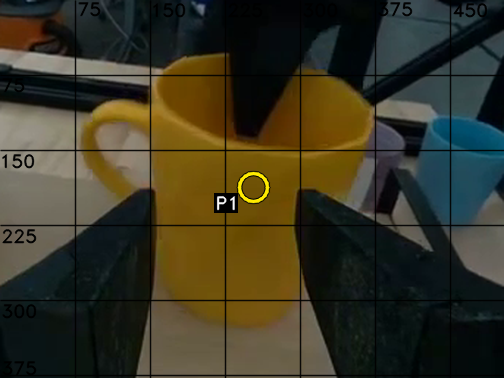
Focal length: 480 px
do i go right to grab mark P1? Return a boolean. true
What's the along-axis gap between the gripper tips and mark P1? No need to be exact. Mark P1 is 5 cm ahead.
